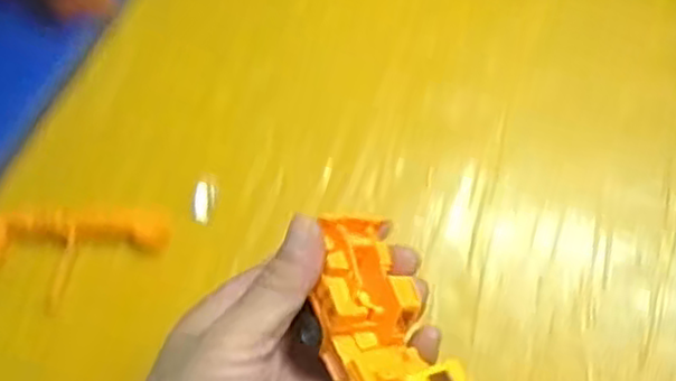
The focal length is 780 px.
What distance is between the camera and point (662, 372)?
1.278 feet

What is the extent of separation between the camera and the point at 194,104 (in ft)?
1.65

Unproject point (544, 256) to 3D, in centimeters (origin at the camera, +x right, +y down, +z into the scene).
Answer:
(11.5, 3.7, 42.3)

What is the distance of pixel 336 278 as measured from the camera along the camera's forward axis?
327 millimetres

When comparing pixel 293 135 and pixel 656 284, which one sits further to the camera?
pixel 293 135

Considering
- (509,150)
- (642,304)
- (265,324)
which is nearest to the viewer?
(265,324)

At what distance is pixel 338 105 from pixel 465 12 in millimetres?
103

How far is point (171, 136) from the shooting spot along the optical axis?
0.49 meters

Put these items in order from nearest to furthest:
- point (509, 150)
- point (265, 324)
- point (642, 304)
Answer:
point (265, 324) < point (642, 304) < point (509, 150)

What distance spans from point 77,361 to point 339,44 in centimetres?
24.0

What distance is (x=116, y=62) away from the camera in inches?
20.56

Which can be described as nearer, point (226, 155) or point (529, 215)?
point (529, 215)

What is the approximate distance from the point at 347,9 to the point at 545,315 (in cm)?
23.7

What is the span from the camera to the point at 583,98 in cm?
45.9

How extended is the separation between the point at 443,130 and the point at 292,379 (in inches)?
7.43

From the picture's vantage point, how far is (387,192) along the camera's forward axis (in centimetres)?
45.7

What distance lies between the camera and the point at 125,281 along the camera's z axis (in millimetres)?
456

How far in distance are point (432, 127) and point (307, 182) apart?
82mm

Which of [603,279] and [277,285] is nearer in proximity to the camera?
[277,285]

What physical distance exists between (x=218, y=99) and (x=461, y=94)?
15.1cm

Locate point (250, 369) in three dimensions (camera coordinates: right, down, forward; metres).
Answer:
(-0.033, 0.070, 0.312)

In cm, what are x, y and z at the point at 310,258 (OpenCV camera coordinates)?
(-1.1, 2.8, 32.6)

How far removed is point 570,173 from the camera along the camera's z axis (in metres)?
0.44
